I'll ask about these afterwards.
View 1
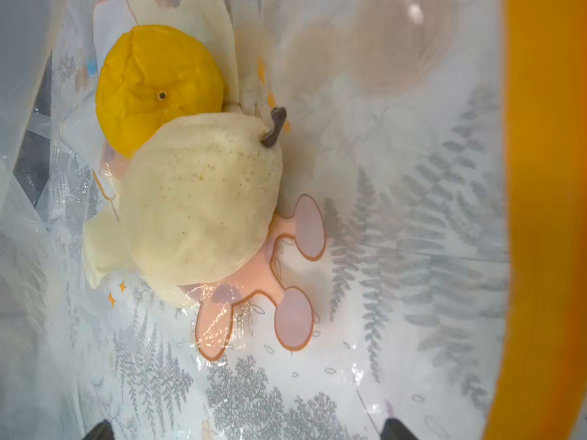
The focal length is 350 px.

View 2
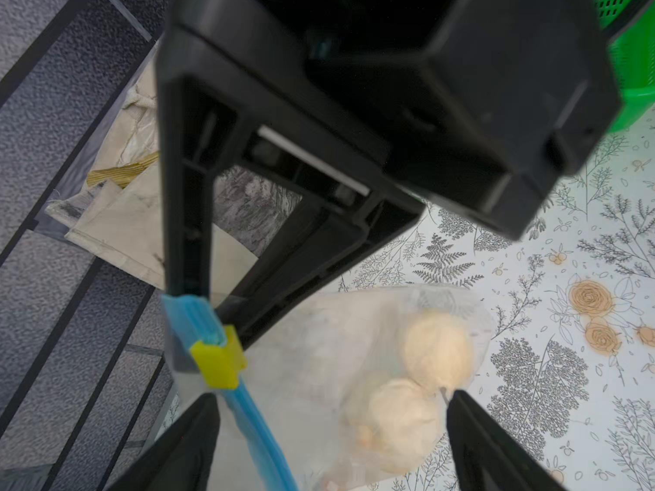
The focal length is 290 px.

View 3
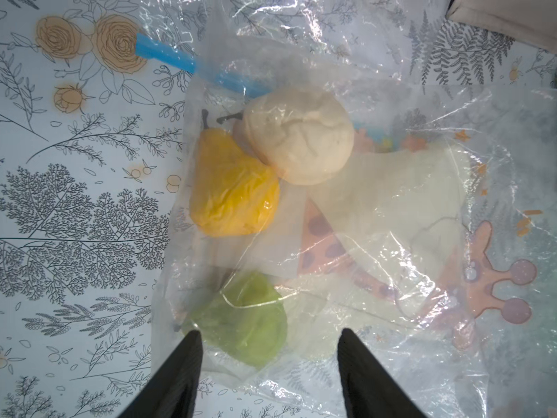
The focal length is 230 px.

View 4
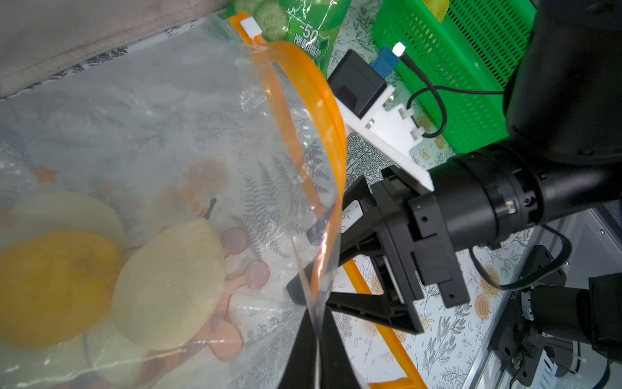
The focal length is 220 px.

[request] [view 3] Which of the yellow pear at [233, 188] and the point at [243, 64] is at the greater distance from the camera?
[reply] point at [243, 64]
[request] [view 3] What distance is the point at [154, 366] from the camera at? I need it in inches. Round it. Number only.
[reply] 9
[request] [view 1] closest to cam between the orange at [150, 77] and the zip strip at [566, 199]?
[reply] zip strip
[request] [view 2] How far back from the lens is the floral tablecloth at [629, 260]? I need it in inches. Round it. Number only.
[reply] 13
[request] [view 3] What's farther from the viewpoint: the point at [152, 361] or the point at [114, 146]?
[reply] point at [152, 361]
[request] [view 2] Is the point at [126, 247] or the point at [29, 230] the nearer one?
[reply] point at [126, 247]
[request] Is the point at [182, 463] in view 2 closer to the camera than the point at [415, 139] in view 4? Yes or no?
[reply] Yes
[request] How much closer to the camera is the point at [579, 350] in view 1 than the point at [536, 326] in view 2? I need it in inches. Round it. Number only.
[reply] 10
